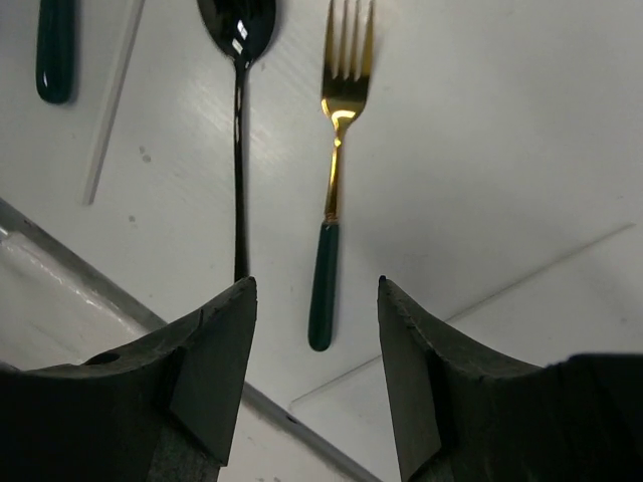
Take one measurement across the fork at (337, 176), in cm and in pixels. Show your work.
True span: about 17.0 cm
Edges: (322, 351), (348, 58)
Span in pixels = sqrt((348 - 322)^2 + (351 - 58)^2) = 294 px
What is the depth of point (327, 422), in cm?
27.6
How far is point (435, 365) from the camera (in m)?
0.071
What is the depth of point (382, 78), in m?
0.201
